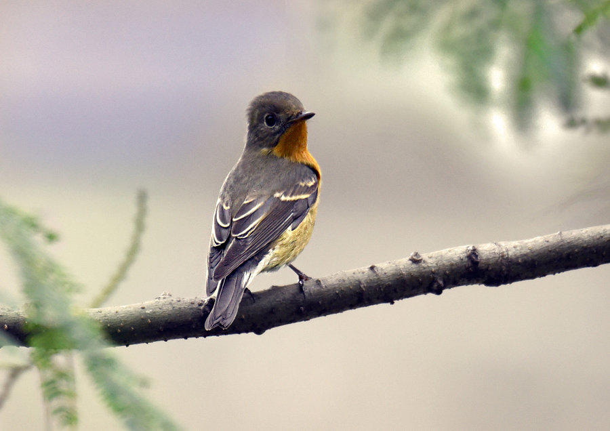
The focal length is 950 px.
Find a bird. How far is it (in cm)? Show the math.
Pixel: (263, 203)
Endpoints: (224, 327), (295, 97)
Size in pixels = √((295 − 224)² + (327 − 97)²) = 241 px
True size ≈ 11.8 cm
Distance = focal length × true size ÷ size in pixels = 950 × 11.8 ÷ 241 = 46.5 cm
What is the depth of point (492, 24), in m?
0.268
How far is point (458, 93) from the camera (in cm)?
26.8
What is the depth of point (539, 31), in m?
0.269
